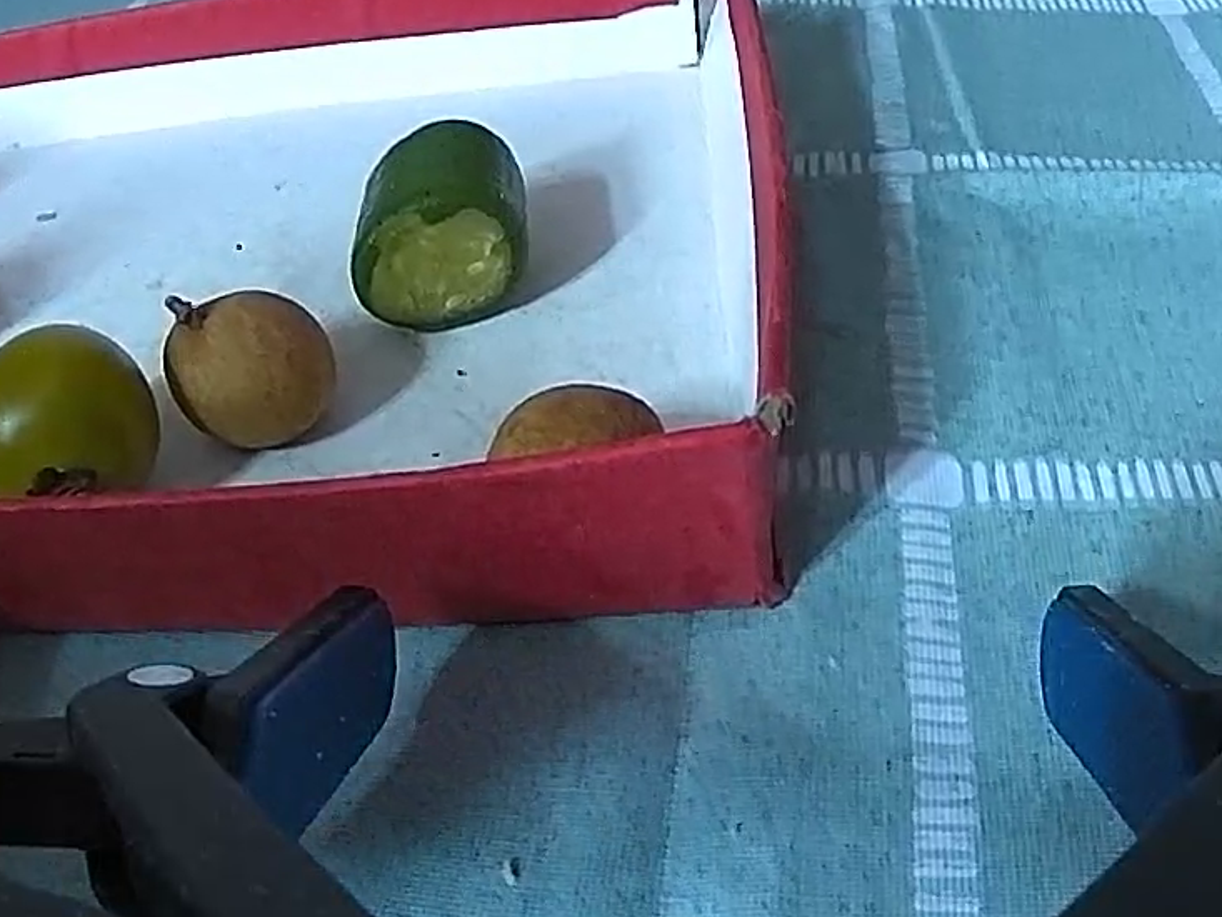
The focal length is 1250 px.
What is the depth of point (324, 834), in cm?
14.8
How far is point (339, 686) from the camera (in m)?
0.117
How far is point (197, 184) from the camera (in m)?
0.290
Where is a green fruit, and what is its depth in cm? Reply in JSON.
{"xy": [60, 412], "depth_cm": 18.1}
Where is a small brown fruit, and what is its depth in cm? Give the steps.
Position in the image: (245, 360)
Opposite edges: (250, 290), (250, 449)
Span in the image = 449 − 290 = 159 px
Physical span ≈ 2.7 cm
Distance = focal length × physical span / span in the image = 1250 × 2.7 / 159 = 21.2 cm
